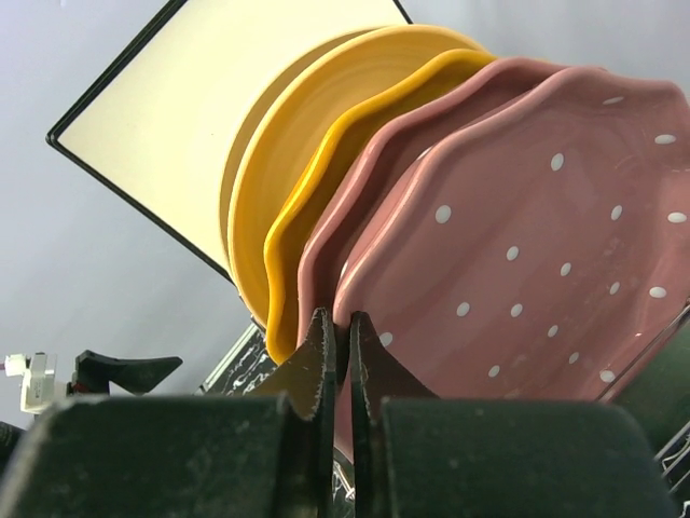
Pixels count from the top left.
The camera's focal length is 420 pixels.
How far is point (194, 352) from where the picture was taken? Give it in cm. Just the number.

94.9

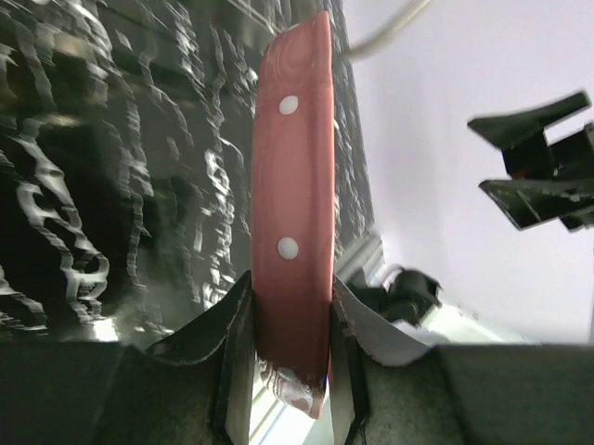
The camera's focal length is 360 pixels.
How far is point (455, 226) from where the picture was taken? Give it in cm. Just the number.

83.7

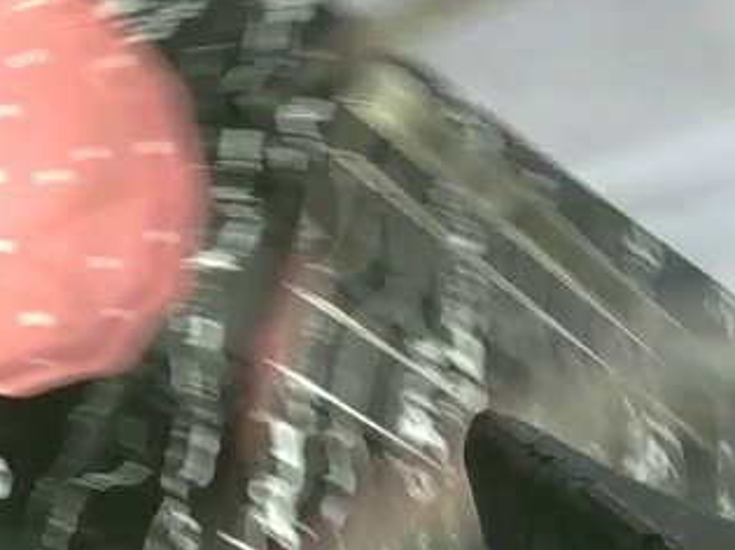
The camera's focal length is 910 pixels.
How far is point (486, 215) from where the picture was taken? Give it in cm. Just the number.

63.9

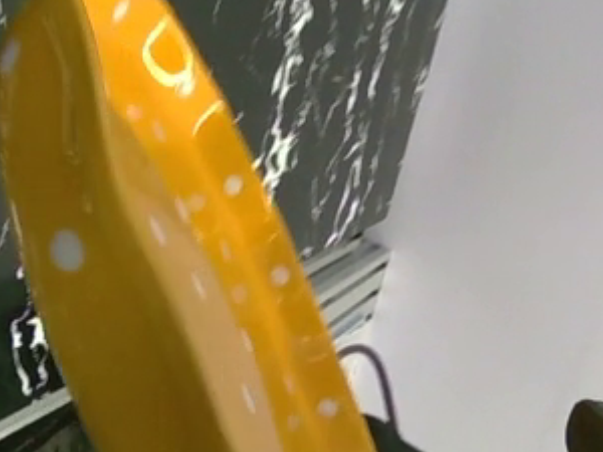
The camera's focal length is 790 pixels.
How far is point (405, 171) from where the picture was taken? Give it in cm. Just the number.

73.8

